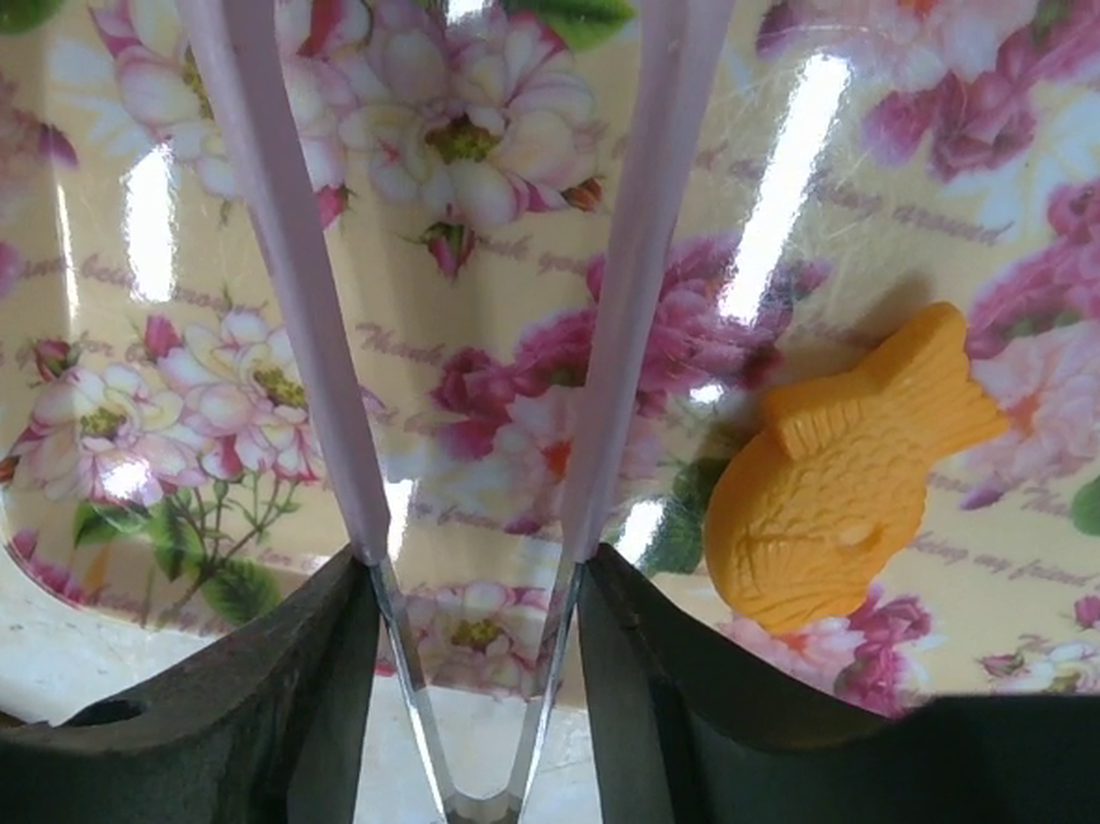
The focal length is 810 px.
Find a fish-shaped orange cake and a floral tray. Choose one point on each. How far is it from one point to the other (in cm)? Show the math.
Fish-shaped orange cake: pixel (819, 495), depth ≈ 13.1 cm
Floral tray: pixel (989, 151), depth ≈ 11.7 cm
Gap in the image plane ≈ 5.5 cm
Depth gap = 13.1 − 11.7 = 1.4 cm
Straight-line distance = √(gap in the image plane² + depth gap²) = √(5.5² + 1.4²) = 5.7 cm
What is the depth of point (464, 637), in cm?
17.4
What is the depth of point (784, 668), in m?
0.18
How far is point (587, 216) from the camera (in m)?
0.13
